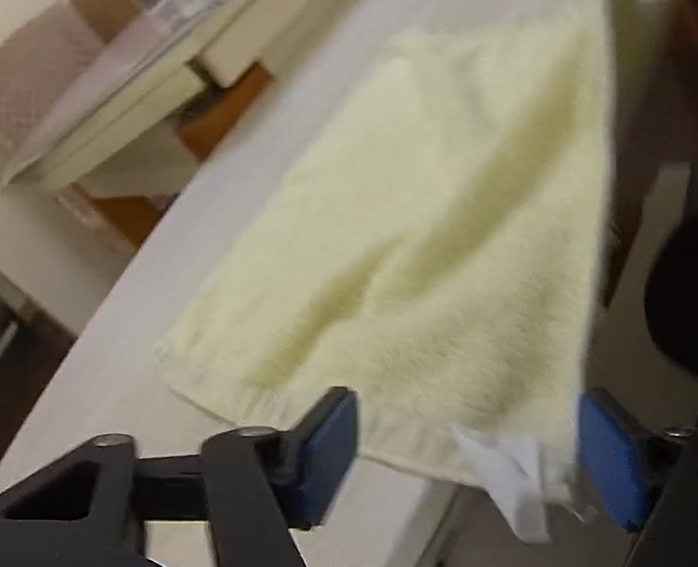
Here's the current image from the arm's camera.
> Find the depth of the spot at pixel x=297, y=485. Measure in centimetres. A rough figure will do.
10 cm
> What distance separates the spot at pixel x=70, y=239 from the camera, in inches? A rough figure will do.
74 in
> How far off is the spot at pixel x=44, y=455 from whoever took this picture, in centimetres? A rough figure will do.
40 cm
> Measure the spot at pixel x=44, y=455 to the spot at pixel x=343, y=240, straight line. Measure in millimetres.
266 mm
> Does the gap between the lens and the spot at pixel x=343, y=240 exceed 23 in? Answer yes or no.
no
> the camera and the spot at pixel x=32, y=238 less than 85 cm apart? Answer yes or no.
no
